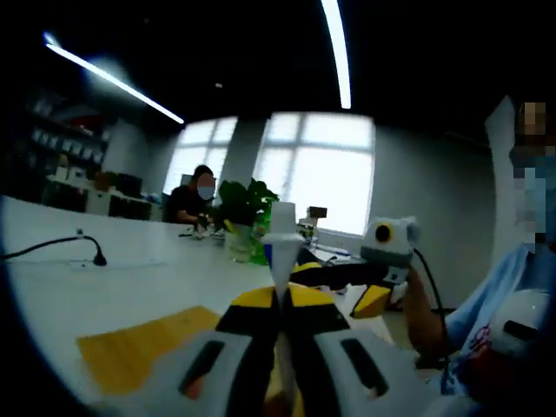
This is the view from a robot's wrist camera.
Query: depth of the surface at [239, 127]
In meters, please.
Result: The camera is 3.031m from the surface at [239, 127].
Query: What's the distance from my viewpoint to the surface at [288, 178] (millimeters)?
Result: The surface at [288, 178] sits about 2604mm away.
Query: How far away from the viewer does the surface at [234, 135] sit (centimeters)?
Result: Approximately 303.5cm.
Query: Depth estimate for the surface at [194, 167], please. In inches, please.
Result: The depth is 129.8in.
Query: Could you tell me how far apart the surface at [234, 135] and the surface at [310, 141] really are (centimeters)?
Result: It's about 140.7cm.
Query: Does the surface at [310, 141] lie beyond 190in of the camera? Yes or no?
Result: No.
